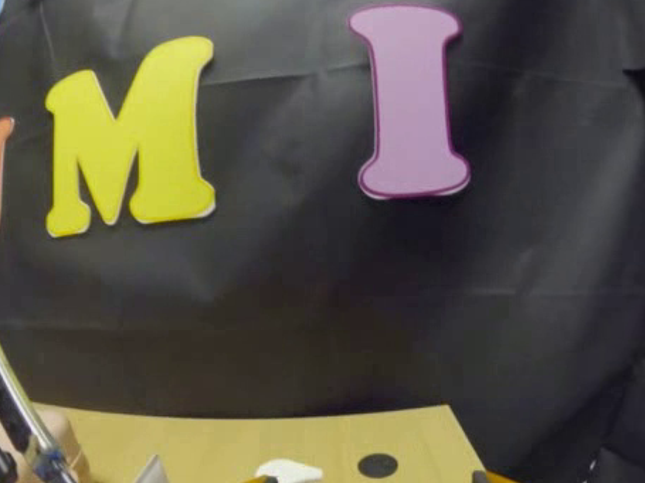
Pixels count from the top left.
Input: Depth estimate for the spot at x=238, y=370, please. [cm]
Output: 75.0 centimeters.
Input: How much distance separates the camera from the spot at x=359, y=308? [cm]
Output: 72.4 centimeters.
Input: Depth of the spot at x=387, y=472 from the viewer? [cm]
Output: 57.3 centimeters.
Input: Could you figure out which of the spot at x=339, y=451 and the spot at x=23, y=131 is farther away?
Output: The spot at x=23, y=131.
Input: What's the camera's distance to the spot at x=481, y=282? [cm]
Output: 71.9 centimeters.
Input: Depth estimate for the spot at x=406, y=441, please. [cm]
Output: 65.4 centimeters.
